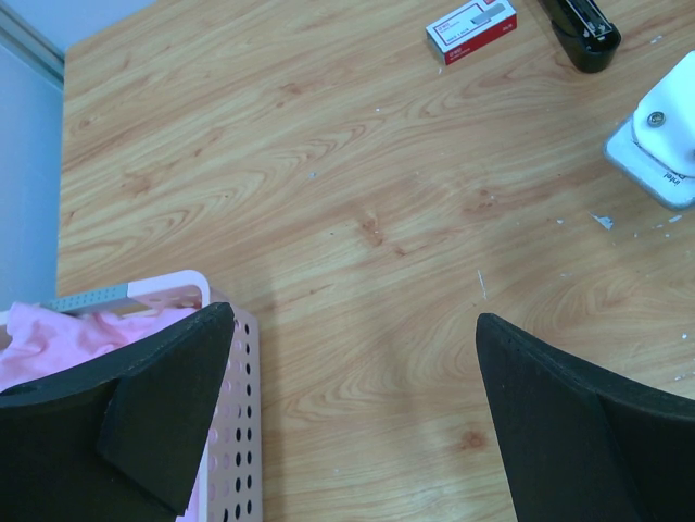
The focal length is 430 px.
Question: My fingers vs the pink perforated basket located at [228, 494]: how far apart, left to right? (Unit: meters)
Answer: My estimate is 0.074 meters left.

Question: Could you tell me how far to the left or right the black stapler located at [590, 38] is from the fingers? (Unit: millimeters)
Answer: 171 millimeters right.

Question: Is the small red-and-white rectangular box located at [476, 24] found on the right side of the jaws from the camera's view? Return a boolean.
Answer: true

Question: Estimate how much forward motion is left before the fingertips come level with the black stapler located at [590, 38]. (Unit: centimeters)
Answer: 25.2 centimeters or so.

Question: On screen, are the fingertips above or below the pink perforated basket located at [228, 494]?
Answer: In the picture, the fingertips are above the pink perforated basket located at [228, 494].

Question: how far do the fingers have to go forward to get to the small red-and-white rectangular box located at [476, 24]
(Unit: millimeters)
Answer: Approximately 311 millimeters.

